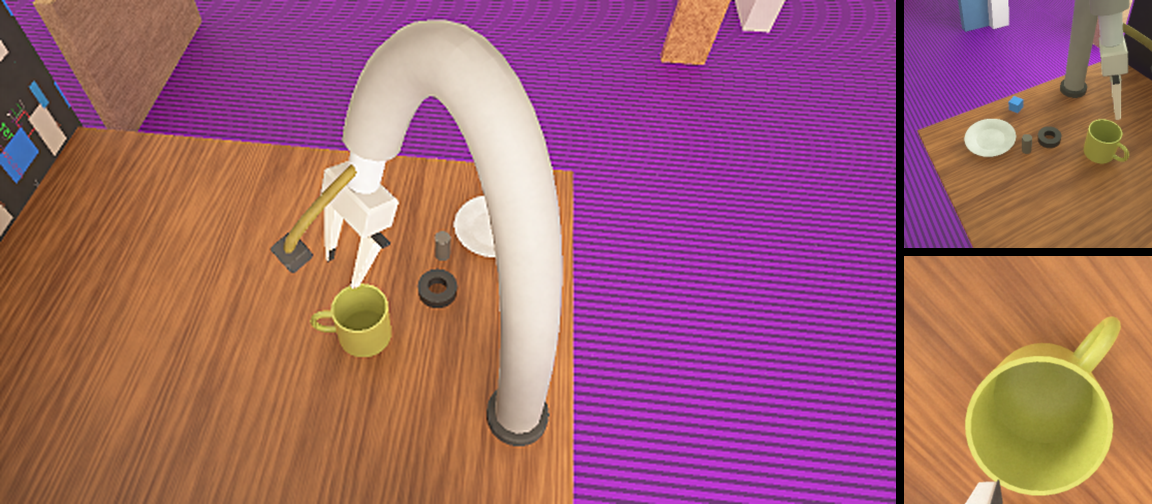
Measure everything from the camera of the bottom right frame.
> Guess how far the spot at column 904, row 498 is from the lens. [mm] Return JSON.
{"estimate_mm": 298}
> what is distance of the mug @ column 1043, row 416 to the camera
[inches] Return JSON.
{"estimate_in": 10.7}
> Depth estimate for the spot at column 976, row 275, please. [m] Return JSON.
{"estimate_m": 0.258}
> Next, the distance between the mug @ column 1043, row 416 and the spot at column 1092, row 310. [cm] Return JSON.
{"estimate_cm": 9.1}
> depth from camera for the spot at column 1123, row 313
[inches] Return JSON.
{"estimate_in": 10.0}
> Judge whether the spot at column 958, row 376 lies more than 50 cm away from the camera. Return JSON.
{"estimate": false}
